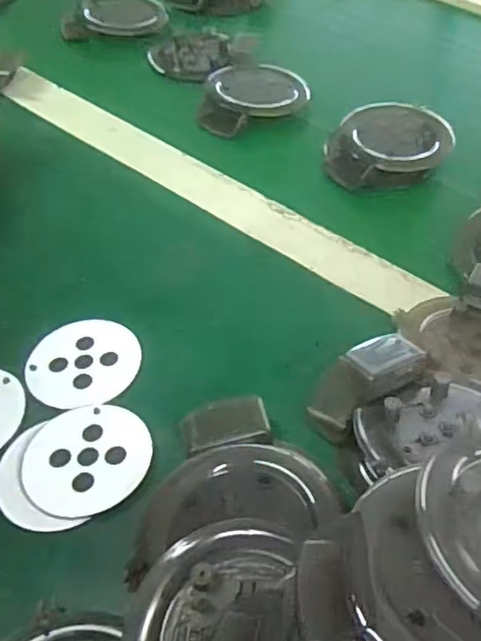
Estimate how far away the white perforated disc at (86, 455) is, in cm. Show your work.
Edge pixels: (21, 460), (152, 460)
Actual size ≈ 6.6 cm
Size in the image = 152 - 21 = 131 px
Focal length ≈ 610 px
Distance from the camera = focal length × actual size / size in the image = 610 × 6.6 / 131 = 30.7 cm
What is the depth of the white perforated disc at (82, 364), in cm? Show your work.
Edge pixels: (24, 363), (142, 362)
Actual size ≈ 6.7 cm
Size in the image = √((142 - 24)² + (363 - 362)²) = 118 px
Distance from the camera = focal length × actual size / size in the image = 610 × 6.7 / 118 = 34.6 cm
